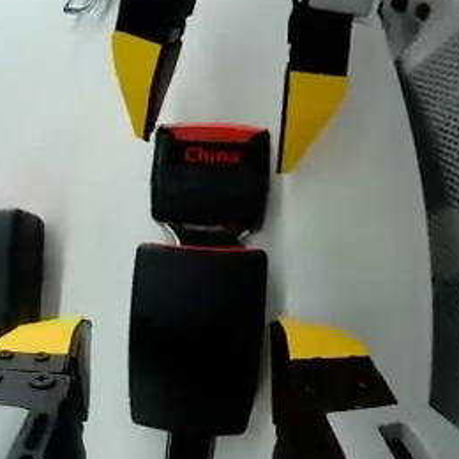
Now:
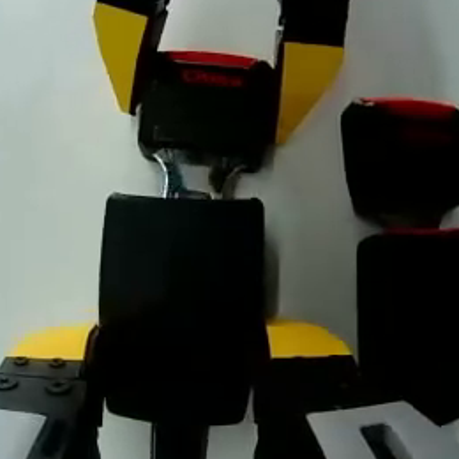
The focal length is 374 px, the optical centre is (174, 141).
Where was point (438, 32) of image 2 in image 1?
hidden
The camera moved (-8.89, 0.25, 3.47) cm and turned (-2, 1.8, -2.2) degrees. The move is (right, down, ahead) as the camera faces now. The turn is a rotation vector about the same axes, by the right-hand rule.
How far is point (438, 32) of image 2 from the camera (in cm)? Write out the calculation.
Match in image 1: hidden, so can't triangulate
Depth by eye: about 17.2 cm
